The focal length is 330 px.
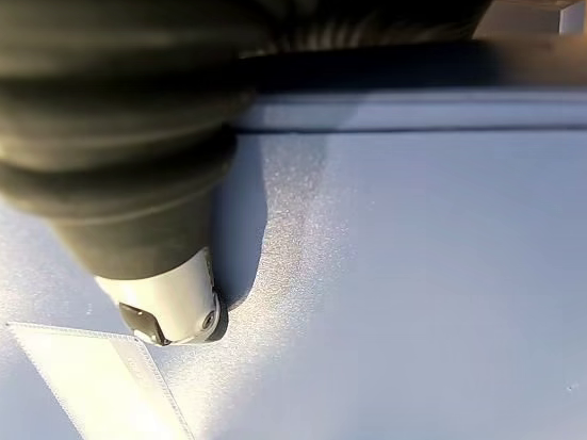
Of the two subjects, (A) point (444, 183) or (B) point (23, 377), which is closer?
(A) point (444, 183)

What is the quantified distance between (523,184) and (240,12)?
6.4 centimetres

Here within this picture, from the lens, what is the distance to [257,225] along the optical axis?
7.8 cm

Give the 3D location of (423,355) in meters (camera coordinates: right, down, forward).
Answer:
(0.035, 0.037, 0.093)

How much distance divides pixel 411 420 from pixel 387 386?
0.019 m

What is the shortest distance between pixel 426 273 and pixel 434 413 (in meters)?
0.052

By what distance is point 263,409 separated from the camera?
117 mm

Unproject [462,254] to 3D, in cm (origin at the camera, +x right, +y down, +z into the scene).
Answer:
(3.9, 0.8, 7.9)

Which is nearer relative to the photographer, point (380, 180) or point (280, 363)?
point (380, 180)

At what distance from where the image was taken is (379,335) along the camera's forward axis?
91 millimetres

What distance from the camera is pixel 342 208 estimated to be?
0.074m

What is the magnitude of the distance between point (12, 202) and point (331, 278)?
77 mm

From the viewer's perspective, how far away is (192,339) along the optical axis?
99 millimetres

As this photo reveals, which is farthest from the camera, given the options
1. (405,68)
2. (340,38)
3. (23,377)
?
(23,377)

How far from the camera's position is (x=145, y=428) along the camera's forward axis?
15.5 centimetres

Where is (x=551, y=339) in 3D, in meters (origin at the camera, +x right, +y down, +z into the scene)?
(0.064, 0.030, 0.086)

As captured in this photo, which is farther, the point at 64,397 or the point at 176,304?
the point at 64,397

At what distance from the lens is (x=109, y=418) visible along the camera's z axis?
0.135m

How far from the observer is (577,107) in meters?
0.070

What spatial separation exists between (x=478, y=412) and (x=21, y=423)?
0.206 meters

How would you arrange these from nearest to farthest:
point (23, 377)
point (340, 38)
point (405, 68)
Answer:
point (405, 68) < point (340, 38) < point (23, 377)

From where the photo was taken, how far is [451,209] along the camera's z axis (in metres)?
0.072
